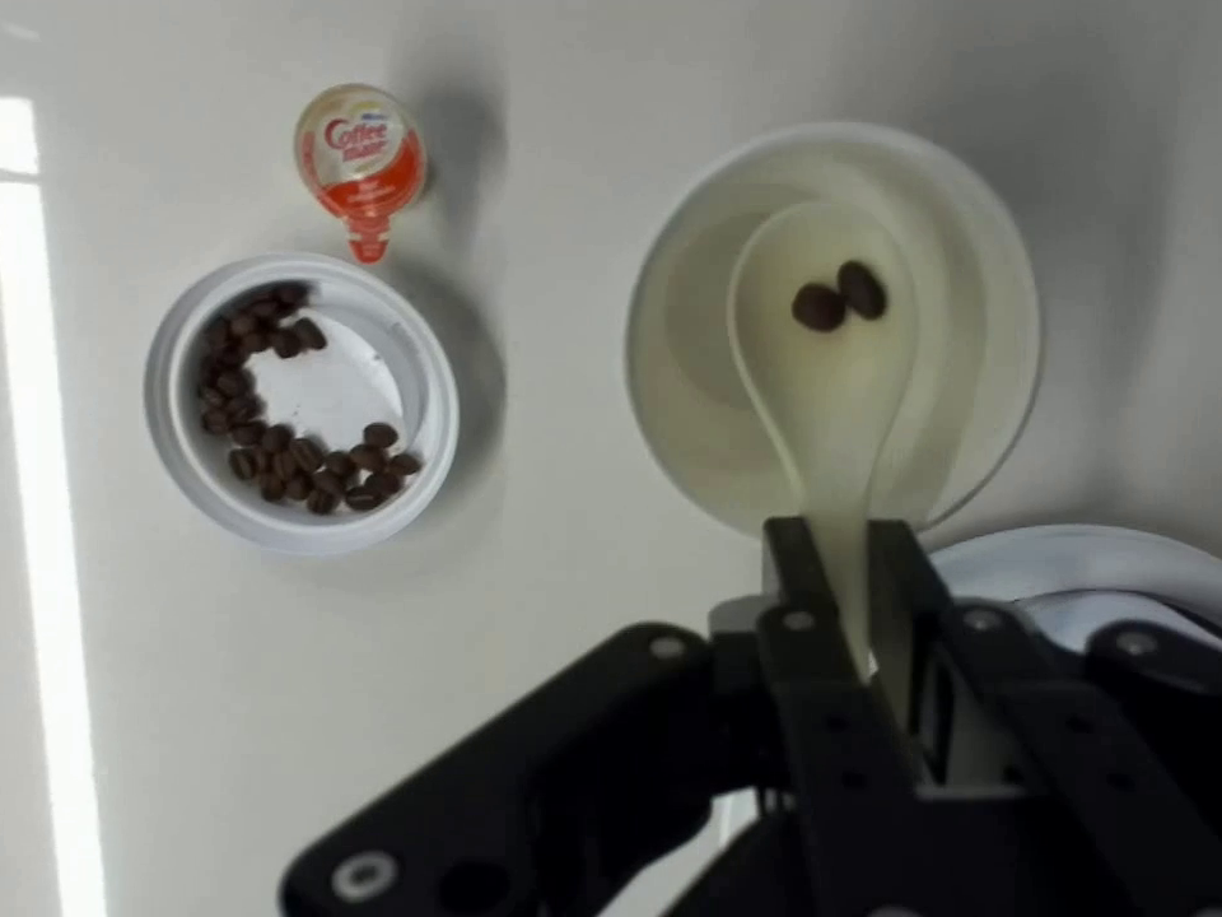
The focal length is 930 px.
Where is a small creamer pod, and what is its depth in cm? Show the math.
Position in the image: (360, 147)
Edges: (319, 96), (400, 212)
Apparent size = √((400 - 319)² + (212 - 96)²) = 141 px
True size ≈ 3.7 cm
Depth = focal length × true size / apparent size = 930 × 3.7 / 141 = 24.4 cm
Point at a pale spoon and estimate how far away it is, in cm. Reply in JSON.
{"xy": [829, 395], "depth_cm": 18.3}
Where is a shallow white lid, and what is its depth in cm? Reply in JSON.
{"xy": [343, 377], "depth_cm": 29.8}
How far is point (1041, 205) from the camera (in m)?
0.294
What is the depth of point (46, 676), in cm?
31.8
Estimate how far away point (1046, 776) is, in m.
0.090
